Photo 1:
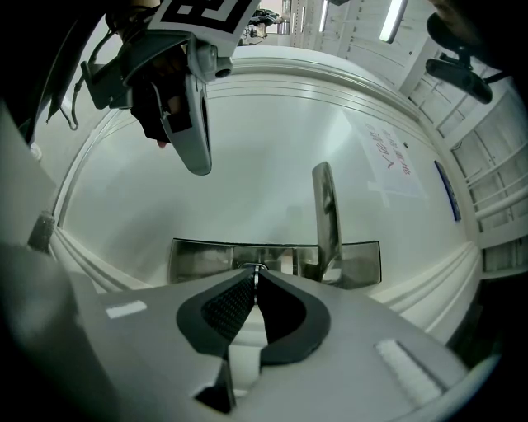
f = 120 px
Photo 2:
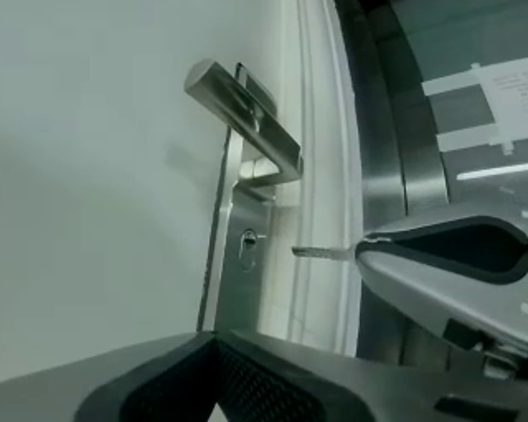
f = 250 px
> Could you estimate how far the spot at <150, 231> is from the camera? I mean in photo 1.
17.2 cm
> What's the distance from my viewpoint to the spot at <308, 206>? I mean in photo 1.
18.8 cm
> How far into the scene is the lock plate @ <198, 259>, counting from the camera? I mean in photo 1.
15.8 cm
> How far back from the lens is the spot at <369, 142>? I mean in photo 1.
24.8 cm
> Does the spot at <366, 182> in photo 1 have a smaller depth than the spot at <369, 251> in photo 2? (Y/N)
N
